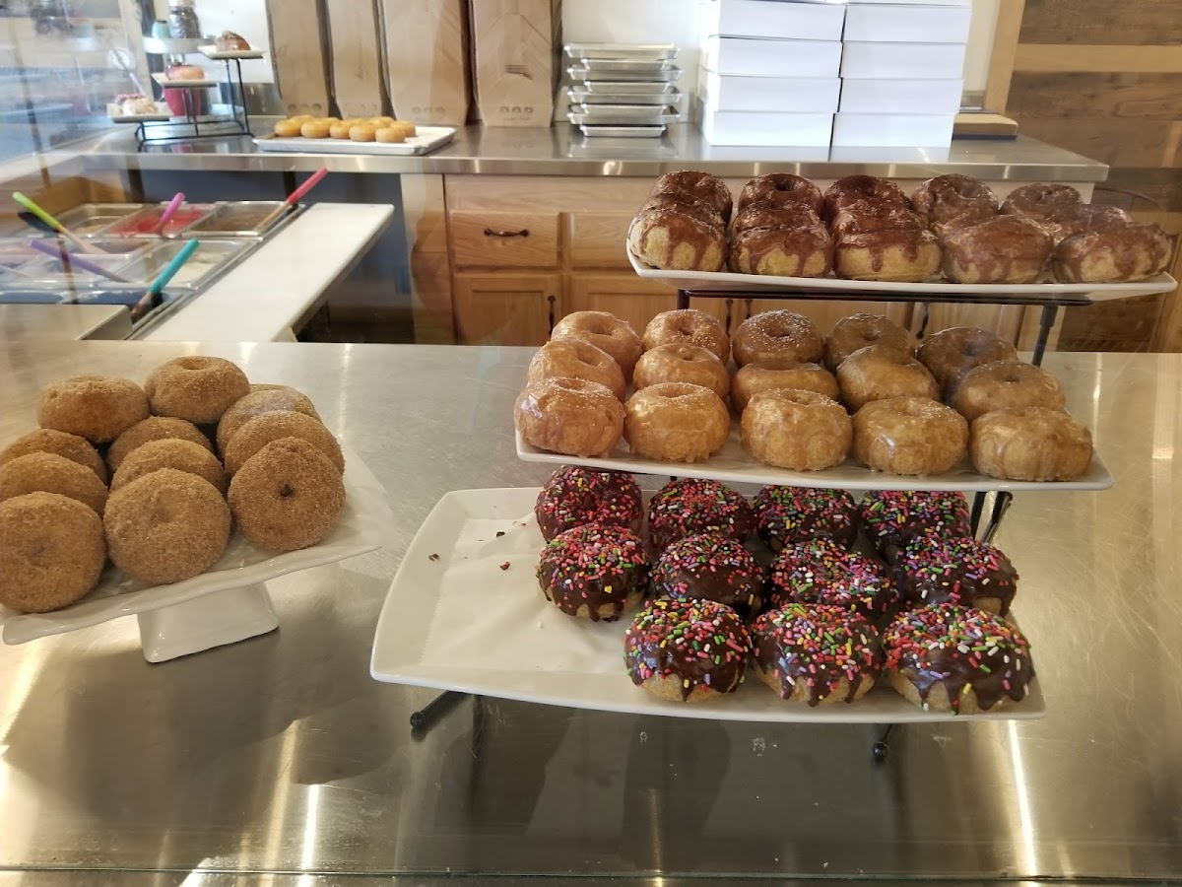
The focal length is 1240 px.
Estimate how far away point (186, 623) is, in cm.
90.0
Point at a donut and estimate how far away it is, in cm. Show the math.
Location: (956, 658)
Opposite edges: (886, 646), (1033, 672)
Size in pixels = sqrt((1033 - 886)^2 + (672 - 646)^2) = 149 px
Actual size: about 9.3 cm
Depth = focal length * actual size / size in pixels = 1240 * 9.3 / 149 = 77.4 cm
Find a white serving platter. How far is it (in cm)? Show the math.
Location: (550, 645)
Opposite edges: (394, 583), (1041, 716)
Size in pixels = sqrt((1041 - 394)^2 + (716 - 583)^2) = 661 px
Actual size: about 45.0 cm
Depth = focal length * actual size / size in pixels = 1240 * 45.0 / 661 = 84.4 cm
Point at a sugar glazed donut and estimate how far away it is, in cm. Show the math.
Location: (568, 416)
Opposite edges: (513, 408), (623, 426)
Size in pixels = sqrt((623 - 513)^2 + (426 - 408)^2) = 111 px
Actual size: about 7.3 cm
Depth = focal length * actual size / size in pixels = 1240 * 7.3 / 111 = 81.5 cm
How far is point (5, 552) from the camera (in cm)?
77.2
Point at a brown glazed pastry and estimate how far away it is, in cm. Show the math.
Location: (997, 252)
Opposite edges: (945, 258), (1051, 244)
Size in pixels = sqrt((1051 - 945)^2 + (258 - 244)^2) = 107 px
Actual size: about 7.0 cm
Depth = focal length * actual size / size in pixels = 1240 * 7.0 / 107 = 81.1 cm
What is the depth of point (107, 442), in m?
0.904
